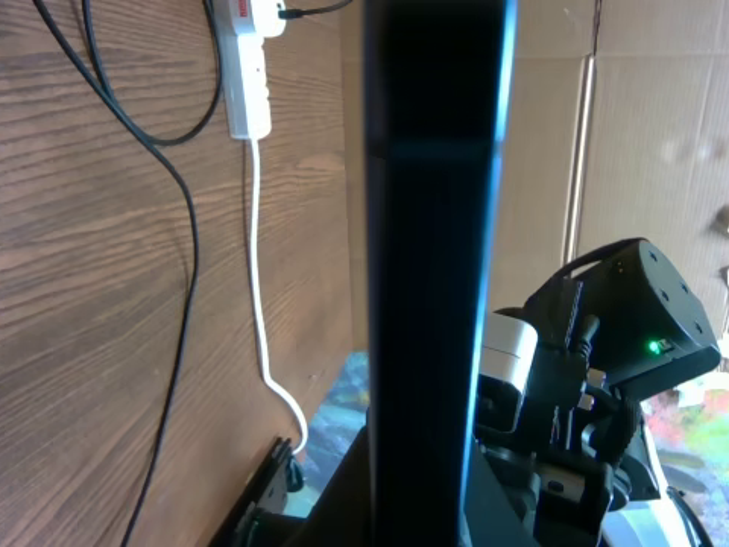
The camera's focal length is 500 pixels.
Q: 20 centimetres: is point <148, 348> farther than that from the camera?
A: yes
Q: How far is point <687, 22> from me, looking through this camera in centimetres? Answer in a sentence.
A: In camera coordinates, point <687, 22> has a depth of 76.2 centimetres.
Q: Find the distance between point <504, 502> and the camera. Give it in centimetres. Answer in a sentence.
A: The range from the camera to point <504, 502> is 6.5 centimetres.
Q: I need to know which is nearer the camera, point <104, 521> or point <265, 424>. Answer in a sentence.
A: Measured from the camera, the closer of point <104, 521> and point <265, 424> is point <104, 521>.
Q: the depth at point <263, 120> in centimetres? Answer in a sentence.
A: The z-distance from the camera to point <263, 120> is 55.8 centimetres.
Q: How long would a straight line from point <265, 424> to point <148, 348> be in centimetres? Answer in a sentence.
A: The 3D distance between point <265, 424> and point <148, 348> comes to 27.3 centimetres.
